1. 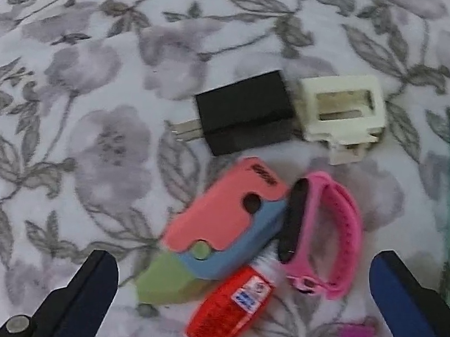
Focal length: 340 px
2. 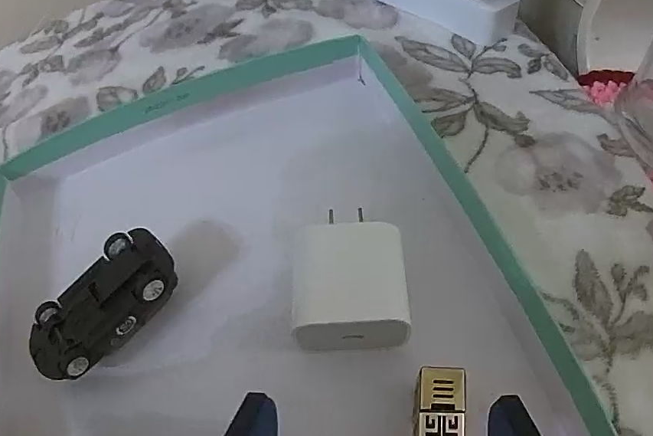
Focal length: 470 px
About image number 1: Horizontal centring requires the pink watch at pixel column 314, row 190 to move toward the left.
